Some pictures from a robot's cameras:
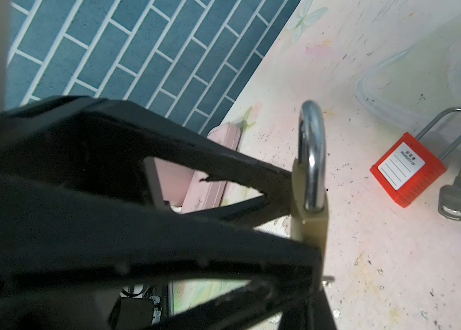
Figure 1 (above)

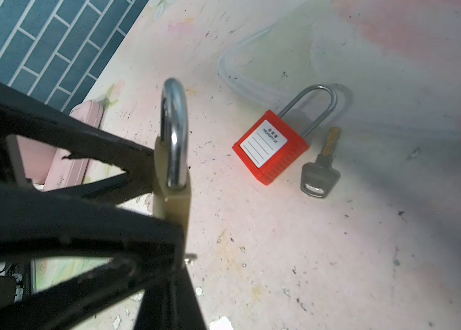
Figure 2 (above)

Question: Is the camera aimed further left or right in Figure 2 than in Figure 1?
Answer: right

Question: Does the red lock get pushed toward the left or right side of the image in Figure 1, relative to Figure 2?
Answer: right

